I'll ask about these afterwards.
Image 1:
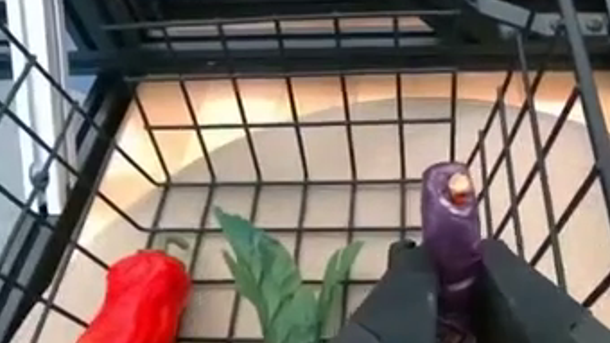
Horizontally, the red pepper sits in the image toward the left.
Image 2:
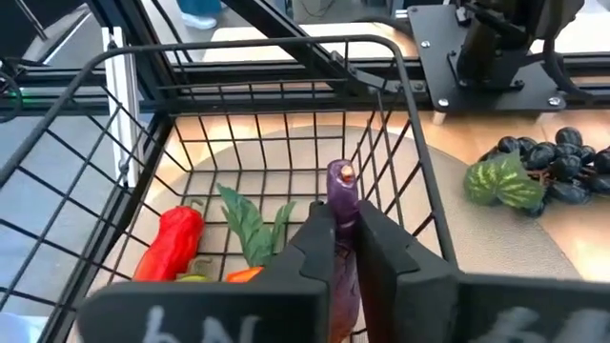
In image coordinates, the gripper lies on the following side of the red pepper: right.
